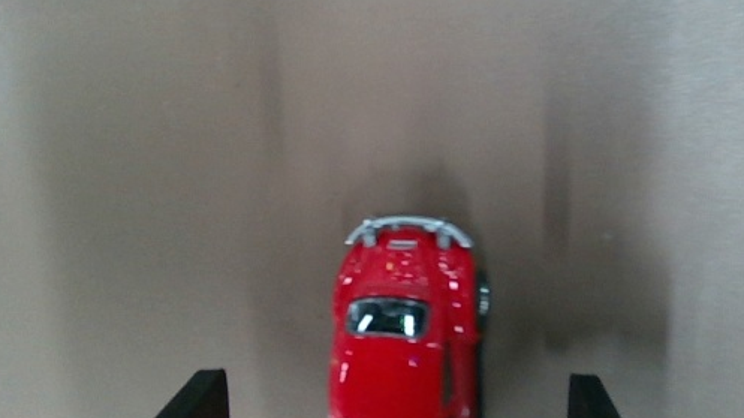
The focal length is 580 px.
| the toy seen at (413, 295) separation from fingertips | 29 millimetres |
